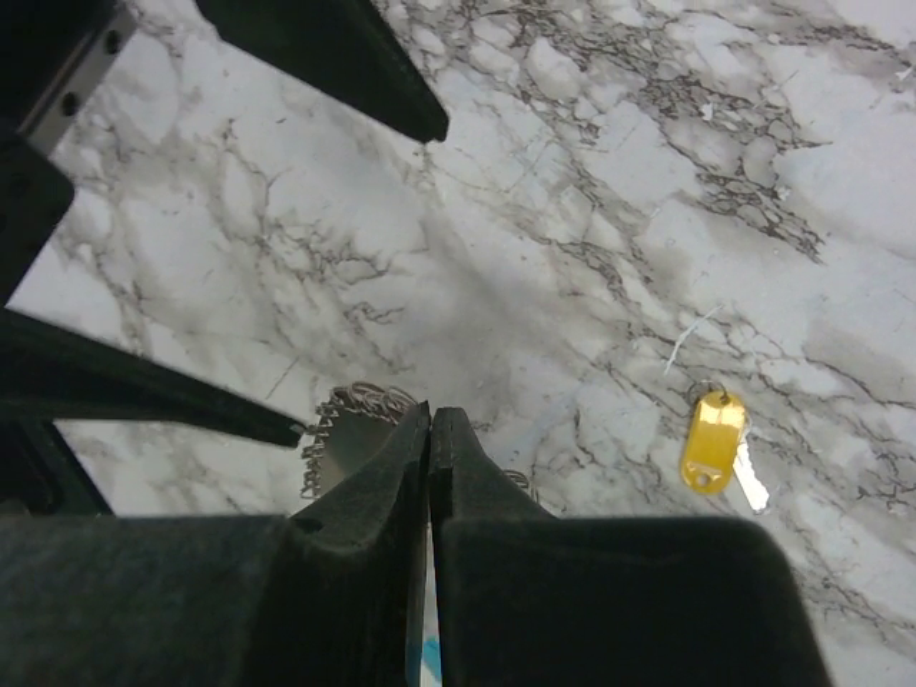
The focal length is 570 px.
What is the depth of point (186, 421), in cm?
11.4
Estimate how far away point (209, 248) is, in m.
0.344
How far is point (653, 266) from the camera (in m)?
0.279
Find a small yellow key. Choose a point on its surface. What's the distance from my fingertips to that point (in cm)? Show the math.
Where the fingertips would meet: pixel (434, 415), depth ≈ 14.9 cm
Small yellow key: pixel (707, 461), depth ≈ 26.0 cm
Forward = object depth - fingertip depth = 26.0 - 14.9 = 11.1 cm
Right of the fingertips ≈ 12.1 cm
Down from the fingertips ≈ 3.5 cm
Total distance = √(forward² + right² + down²) = √(11.1² + 12.1² + 3.5²) = 16.8 cm
